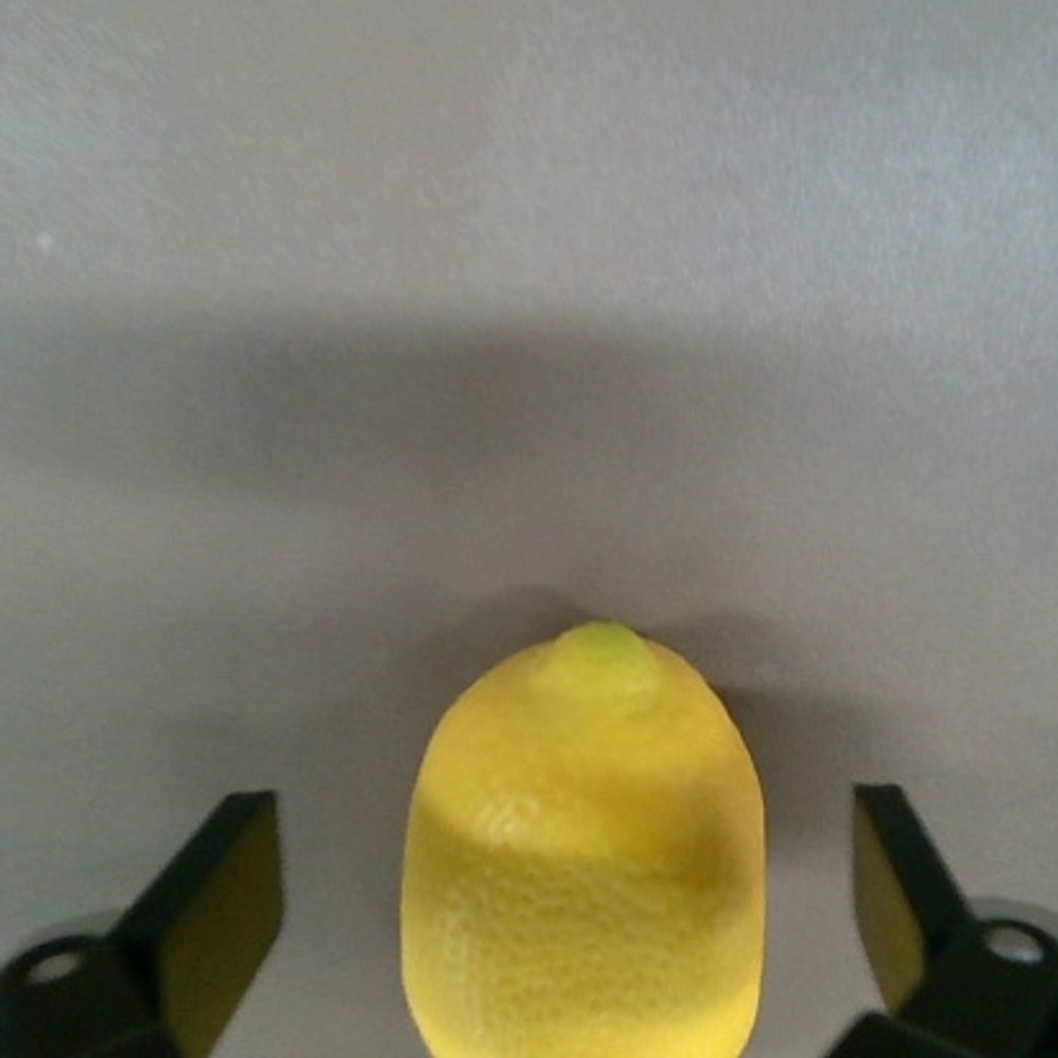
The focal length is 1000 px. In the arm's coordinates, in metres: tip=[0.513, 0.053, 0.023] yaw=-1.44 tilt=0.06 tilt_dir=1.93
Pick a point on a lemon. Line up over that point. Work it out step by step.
Lemon: at (582, 854)
Where the gripper would land: (566, 808)
Gap right in the image: about 0.005 m
Gap up in the image: about 0.004 m
Image right, in the arm's axes = (cos(yaw), sin(yaw)) = (cos(-1.44), sin(-1.44)) = (0.130, -0.991)
Image up, in the arm's axes = (-sin(yaw), cos(yaw)) = (0.991, 0.130)
Move = gap right * image right + gap up * image up = 0.005 * (0.130, -0.991) + 0.004 * (0.991, 0.130) = (0.005, -0.004) m
New position = tip + move = (0.513, 0.053) + (0.005, -0.004) = (0.518, 0.049) m
Length of the move = sqrt(0.005^2 + (-0.004)^2) = 0.006 m
Lined up before the move (within 0.02 m)? 0.006 < 0.02, so yes
